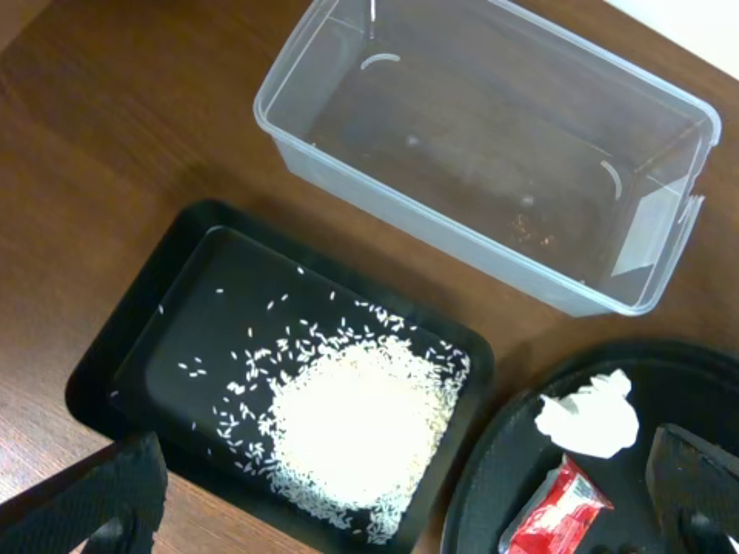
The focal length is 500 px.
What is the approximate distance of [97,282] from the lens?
0.424 meters

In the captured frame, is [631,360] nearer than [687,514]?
No

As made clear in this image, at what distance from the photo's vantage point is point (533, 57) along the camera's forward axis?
1.329ft

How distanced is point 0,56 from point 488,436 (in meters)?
0.534

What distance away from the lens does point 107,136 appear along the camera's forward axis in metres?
0.453

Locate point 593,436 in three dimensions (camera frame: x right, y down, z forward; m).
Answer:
(0.172, 0.122, 0.368)

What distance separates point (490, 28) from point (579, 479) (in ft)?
1.205

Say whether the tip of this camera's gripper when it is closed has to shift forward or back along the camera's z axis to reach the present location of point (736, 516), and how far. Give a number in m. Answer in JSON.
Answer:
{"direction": "back", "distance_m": 0.028}

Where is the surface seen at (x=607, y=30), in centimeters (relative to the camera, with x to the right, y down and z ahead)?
(24.6, -25.6, 49.5)

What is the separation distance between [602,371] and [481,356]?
10.8 centimetres

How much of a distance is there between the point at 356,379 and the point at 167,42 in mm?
354

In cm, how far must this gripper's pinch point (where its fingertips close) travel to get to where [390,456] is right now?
31.8

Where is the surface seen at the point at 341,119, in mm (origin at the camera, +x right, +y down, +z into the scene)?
(-25, -144, 461)

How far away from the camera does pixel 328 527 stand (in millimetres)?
383

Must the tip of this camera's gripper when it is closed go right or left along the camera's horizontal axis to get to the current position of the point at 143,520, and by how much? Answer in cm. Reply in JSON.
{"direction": "left", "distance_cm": 4.7}

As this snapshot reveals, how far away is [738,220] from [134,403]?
0.560 m

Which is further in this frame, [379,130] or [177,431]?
[379,130]

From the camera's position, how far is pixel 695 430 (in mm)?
402

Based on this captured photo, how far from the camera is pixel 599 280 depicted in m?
0.418

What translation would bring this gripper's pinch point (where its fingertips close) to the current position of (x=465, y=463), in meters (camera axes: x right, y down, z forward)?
(0.069, 0.113, 0.292)

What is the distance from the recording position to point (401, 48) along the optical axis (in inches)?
18.55

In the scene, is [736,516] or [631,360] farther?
[631,360]

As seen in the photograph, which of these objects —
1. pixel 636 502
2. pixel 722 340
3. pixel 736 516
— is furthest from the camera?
pixel 722 340

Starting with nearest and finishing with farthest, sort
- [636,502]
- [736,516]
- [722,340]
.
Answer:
[736,516] < [636,502] < [722,340]

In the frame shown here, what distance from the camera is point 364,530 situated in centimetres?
38.3

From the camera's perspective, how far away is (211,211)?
0.414 m

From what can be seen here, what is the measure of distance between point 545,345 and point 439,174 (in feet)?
0.586
